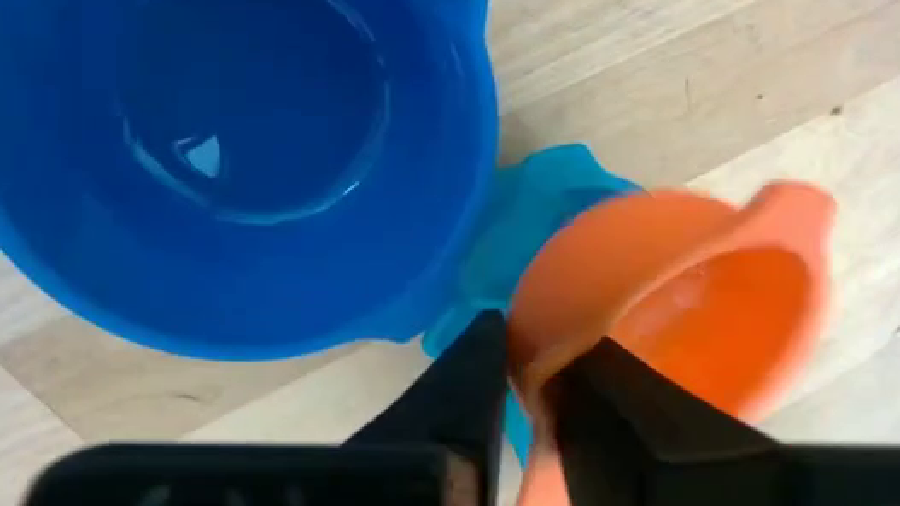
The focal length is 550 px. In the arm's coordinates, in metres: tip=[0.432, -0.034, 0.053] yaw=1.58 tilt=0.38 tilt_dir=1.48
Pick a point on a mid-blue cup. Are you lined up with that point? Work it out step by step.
Mid-blue cup: pixel (209, 86)
Going straight down, the gripper lands at: (495, 302)
Gap right in the image ≈ -0.052 m
Gap up in the image ≈ 0.043 m
Image right, in the arm's axes = (cos(yaw), sin(yaw)) = (cos(1.58), sin(1.58)) = (-0.009, 1.000)
Image up, in the arm's axes = (-sin(yaw), cos(yaw)) = (-1.000, -0.009)
Move = gap right × image right + gap up × image up = -0.052 × (-0.009, 1.000) + 0.043 × (-1.000, -0.009) = (-0.043, -0.052) m
Target = tip + move = (0.432, -0.034) + (-0.043, -0.052) = (0.389, -0.086) m
Distance to move = √((-0.043)² + (-0.052)²) = 0.067 m
Lined up (within 0.02 m)? 0.067 ≥ 0.02, so no
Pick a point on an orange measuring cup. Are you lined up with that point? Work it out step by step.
Orange measuring cup: pixel (607, 284)
Going straight down, the gripper lands at: (495, 302)
Gap right in the image ≈ 0.004 m
Gap up in the image ≈ 0.019 m
Image right, in the arm's axes = (cos(yaw), sin(yaw)) = (cos(1.58), sin(1.58)) = (-0.009, 1.000)
Image up, in the arm's axes = (-sin(yaw), cos(yaw)) = (-1.000, -0.009)
Move = gap right × image right + gap up × image up = 0.004 × (-0.009, 1.000) + 0.019 × (-1.000, -0.009) = (-0.019, 0.004) m
Target = tip + move = (0.432, -0.034) + (-0.019, 0.004) = (0.413, -0.030) m
Distance to move = √((-0.019)² + 0.004²) = 0.019 m
Lined up (within 0.02 m)? 0.019 < 0.02, so yes
